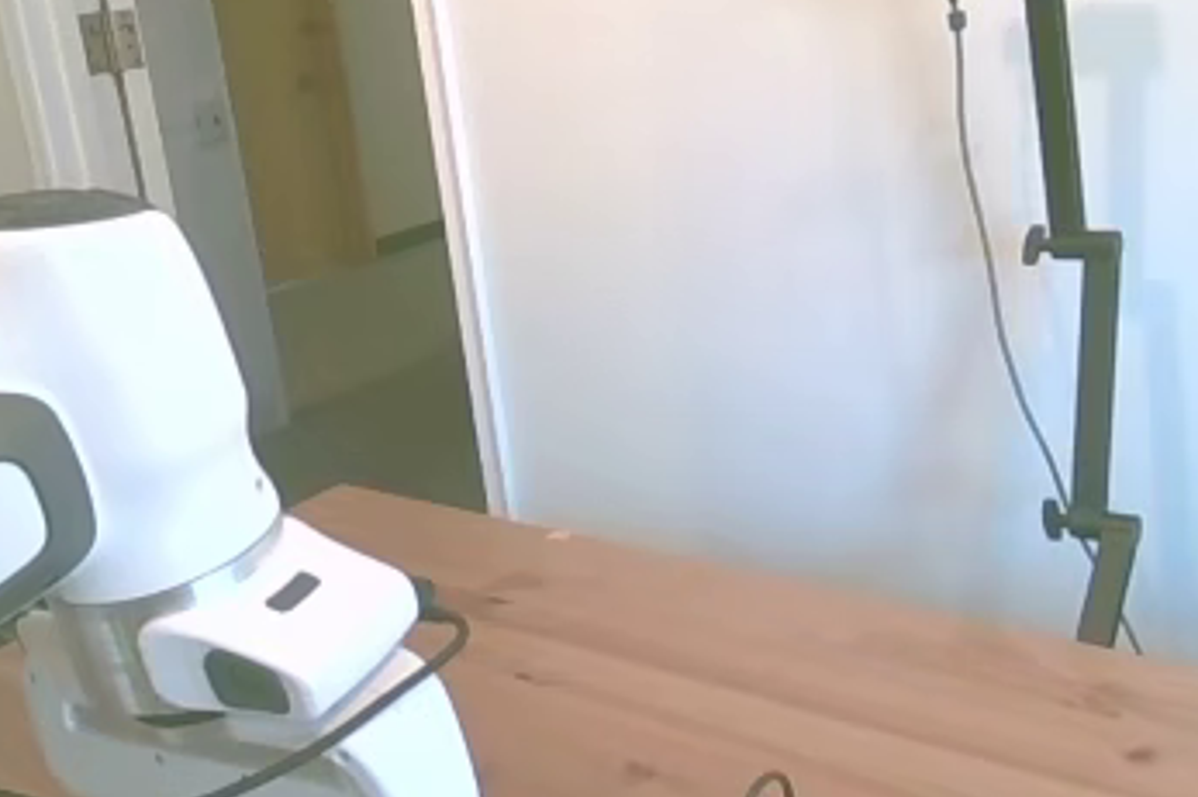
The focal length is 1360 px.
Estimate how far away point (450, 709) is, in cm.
48.2
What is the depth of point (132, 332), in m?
0.435
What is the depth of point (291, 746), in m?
0.484
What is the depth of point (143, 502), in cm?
44.8
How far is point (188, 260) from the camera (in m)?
0.457
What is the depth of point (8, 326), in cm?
42.0
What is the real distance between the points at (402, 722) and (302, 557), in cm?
7.0
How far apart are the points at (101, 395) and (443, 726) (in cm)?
16.5
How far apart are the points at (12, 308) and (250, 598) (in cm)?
12.7
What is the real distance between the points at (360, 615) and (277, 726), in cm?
4.7
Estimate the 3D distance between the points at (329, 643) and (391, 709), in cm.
3.4
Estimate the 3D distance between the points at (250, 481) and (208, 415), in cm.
3.6
